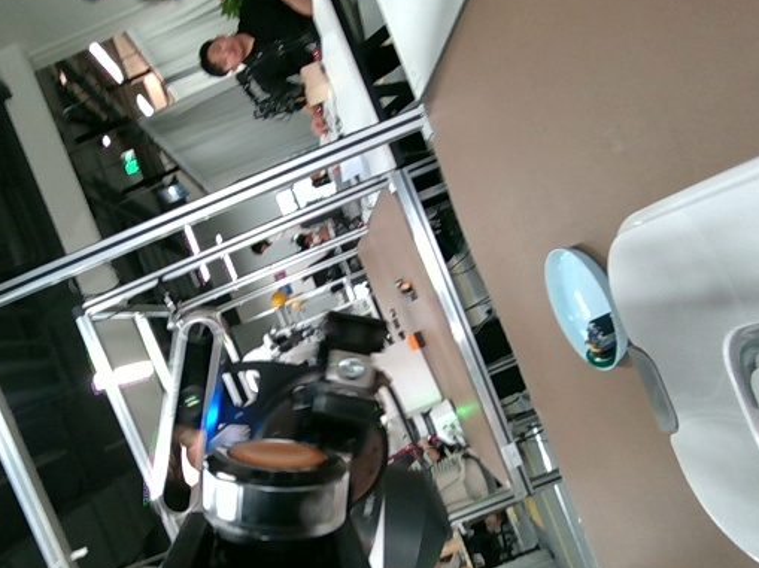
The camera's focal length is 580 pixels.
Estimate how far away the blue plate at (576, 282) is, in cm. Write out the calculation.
True size ≈ 17.6 cm
Edge pixels: (565, 249), (605, 369)
Size in the image = √((605 - 565)² + (369 - 249)²) = 126 px
Depth = focal length · true size / size in the image = 580 · 17.6 / 126 = 81.0 cm
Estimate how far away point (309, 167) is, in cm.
135.1
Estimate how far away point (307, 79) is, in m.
2.678
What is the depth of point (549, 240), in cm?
88.2
